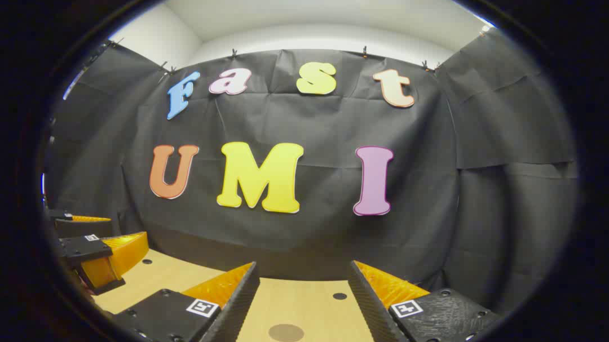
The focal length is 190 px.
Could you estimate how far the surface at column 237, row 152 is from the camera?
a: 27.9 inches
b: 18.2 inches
a
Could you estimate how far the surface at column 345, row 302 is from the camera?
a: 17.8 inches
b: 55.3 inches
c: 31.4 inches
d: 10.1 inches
a
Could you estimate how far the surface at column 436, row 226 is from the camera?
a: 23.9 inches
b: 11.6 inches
a
